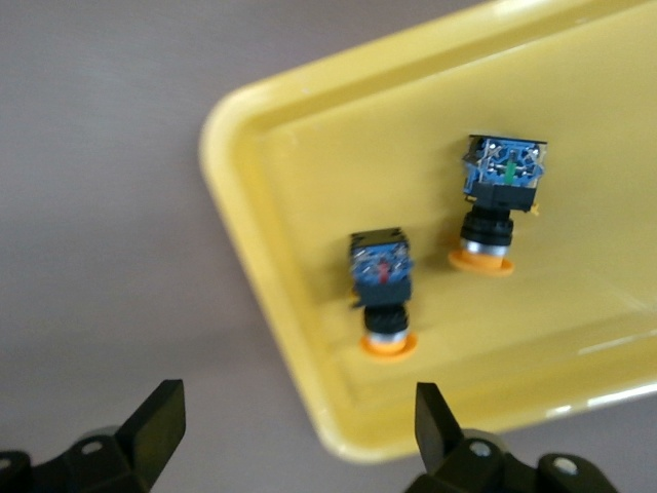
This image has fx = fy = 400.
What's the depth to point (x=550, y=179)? 0.250 m.
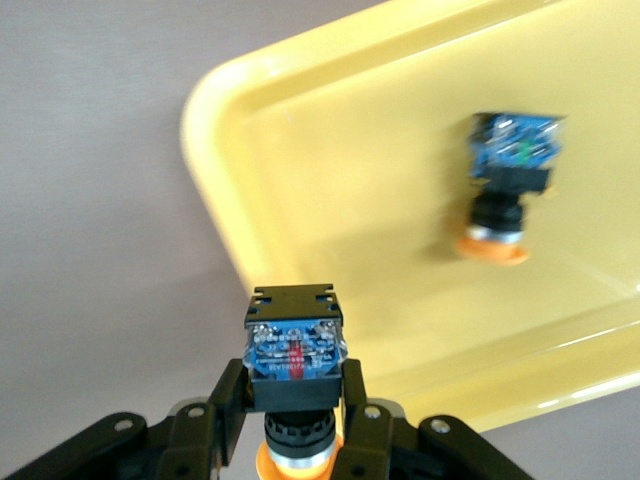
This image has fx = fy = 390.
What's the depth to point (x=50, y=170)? 0.210 m.
